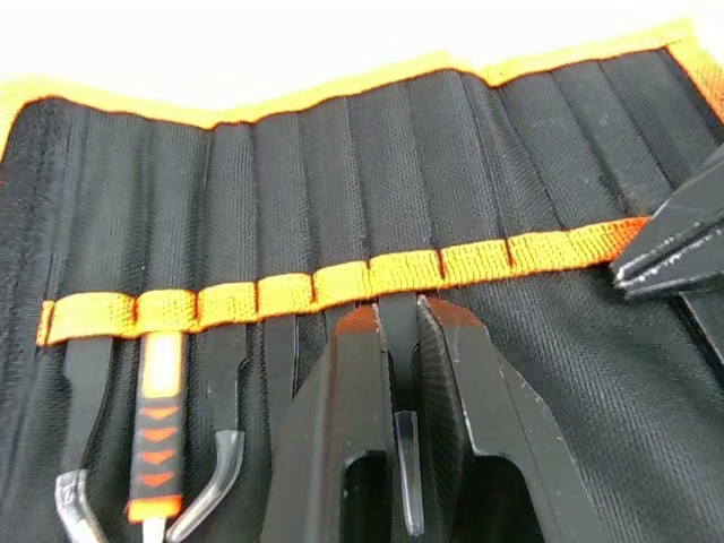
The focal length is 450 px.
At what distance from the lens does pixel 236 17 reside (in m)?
0.18

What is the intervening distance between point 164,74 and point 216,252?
0.308 ft

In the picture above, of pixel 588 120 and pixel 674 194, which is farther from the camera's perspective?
pixel 588 120

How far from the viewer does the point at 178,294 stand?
109 mm

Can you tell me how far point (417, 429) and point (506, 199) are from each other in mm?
61

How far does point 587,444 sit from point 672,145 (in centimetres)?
8.5

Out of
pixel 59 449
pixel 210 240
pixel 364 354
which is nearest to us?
pixel 364 354

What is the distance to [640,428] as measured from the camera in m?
0.09

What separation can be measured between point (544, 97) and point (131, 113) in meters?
0.12

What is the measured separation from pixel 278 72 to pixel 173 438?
0.411 feet

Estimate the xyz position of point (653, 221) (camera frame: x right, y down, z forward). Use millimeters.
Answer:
(63, -11, 96)

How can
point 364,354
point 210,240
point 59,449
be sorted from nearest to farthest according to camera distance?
point 364,354
point 59,449
point 210,240

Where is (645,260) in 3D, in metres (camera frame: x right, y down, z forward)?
(0.061, -0.002, 0.095)

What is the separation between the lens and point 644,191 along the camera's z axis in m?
0.11

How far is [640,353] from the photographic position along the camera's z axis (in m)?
0.10

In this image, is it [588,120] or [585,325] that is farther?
[588,120]

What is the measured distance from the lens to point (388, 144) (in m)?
0.12

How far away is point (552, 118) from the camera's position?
0.13 metres

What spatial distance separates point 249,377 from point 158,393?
0.065ft

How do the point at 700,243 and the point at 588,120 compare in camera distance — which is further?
the point at 588,120

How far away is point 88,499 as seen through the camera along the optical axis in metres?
0.09

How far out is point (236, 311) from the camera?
0.354ft

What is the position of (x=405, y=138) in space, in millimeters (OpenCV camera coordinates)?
(12, -36, 124)
